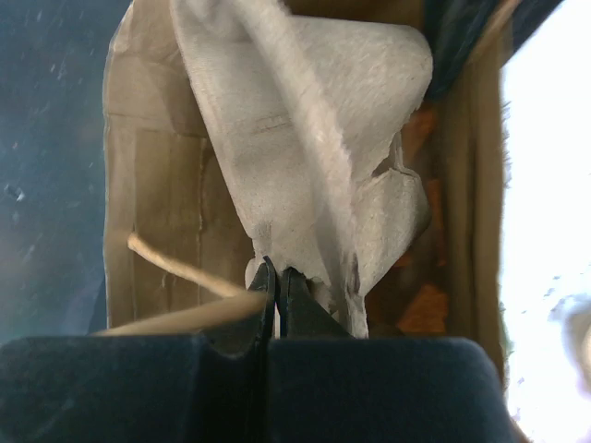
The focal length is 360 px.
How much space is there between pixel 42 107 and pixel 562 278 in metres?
0.60

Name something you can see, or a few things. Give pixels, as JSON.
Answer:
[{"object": "grey pulp cup carrier", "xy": [314, 121]}]

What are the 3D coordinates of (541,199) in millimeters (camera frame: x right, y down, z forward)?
(251, -24, 369)

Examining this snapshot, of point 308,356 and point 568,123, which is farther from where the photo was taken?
point 568,123

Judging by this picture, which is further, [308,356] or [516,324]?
[516,324]

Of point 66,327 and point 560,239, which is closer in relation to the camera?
point 560,239

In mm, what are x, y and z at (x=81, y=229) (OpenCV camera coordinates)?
(-252, 7, 420)

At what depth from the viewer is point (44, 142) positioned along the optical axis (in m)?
0.41

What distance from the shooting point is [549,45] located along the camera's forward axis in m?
0.35

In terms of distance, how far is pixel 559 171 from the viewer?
36.5cm

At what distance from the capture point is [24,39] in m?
0.41

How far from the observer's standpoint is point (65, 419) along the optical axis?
30 millimetres

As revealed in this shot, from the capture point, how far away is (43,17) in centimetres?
40.1

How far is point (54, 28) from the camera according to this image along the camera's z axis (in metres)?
0.40

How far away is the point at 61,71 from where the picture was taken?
40.5 cm

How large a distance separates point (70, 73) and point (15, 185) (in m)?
0.15

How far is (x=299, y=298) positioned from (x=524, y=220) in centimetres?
35.8
